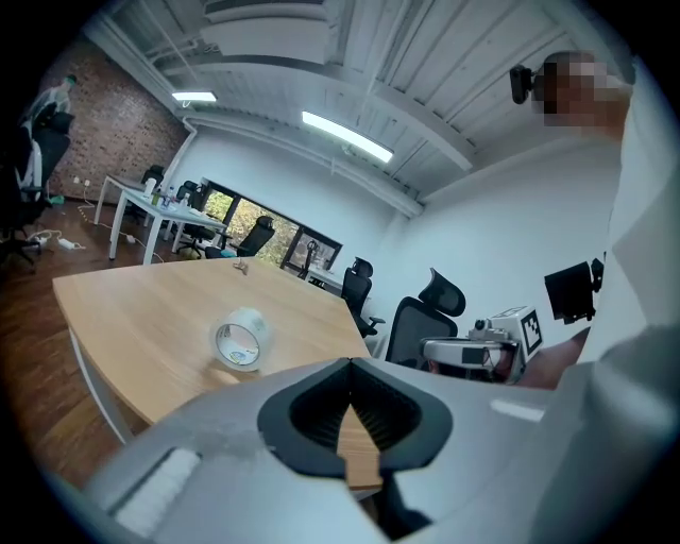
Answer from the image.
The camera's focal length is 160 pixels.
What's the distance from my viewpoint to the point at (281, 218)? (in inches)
About 112.4 in.
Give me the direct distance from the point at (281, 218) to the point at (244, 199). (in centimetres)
Around 88.7 cm.
